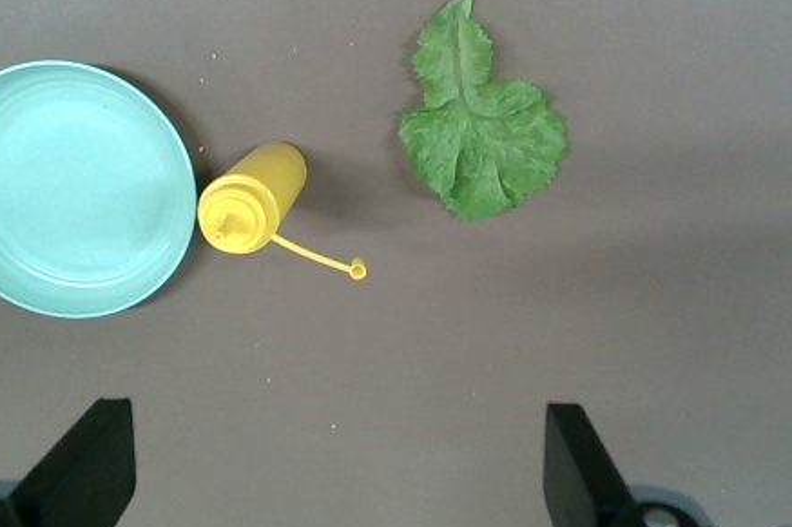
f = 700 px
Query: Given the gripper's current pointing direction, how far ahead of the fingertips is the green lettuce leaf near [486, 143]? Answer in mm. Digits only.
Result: 374
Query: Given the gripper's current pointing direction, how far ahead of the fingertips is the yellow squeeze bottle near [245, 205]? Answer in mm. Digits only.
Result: 234
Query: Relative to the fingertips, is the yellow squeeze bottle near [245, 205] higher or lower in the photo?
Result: higher
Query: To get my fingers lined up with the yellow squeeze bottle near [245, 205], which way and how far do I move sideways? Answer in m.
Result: left: 0.070
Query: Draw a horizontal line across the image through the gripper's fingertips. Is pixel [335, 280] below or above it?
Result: above
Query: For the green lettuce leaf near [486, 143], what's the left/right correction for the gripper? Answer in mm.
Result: right: 85
